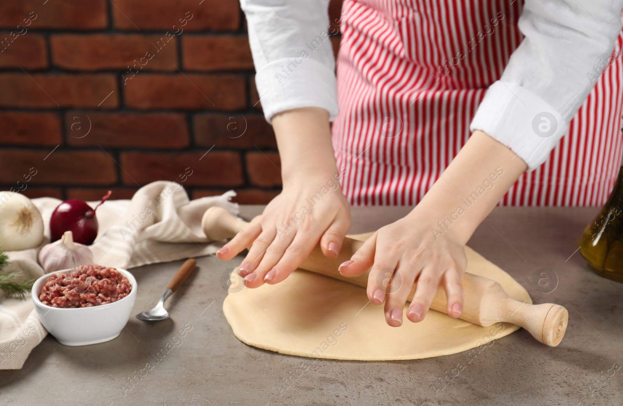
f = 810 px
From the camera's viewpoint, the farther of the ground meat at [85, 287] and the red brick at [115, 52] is the red brick.
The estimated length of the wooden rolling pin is 38 cm.
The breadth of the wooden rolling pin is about 5 cm.
